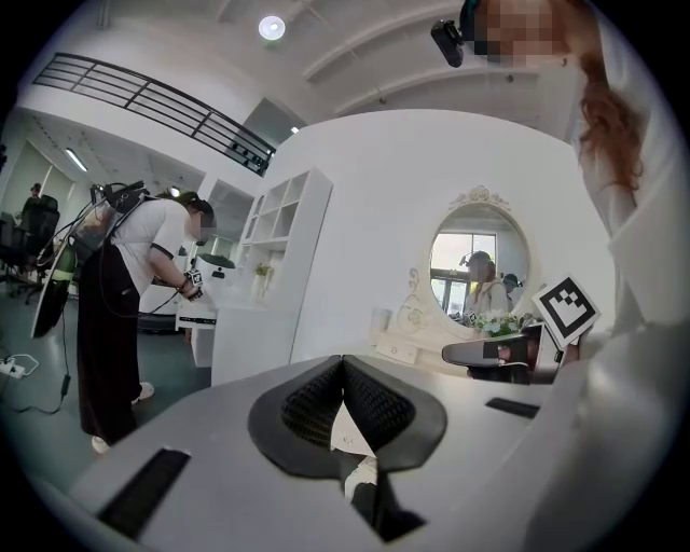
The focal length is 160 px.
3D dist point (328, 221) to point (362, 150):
71.4 centimeters
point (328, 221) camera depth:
123.7 centimeters
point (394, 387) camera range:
6.7 centimeters
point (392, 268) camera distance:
84.4 centimeters
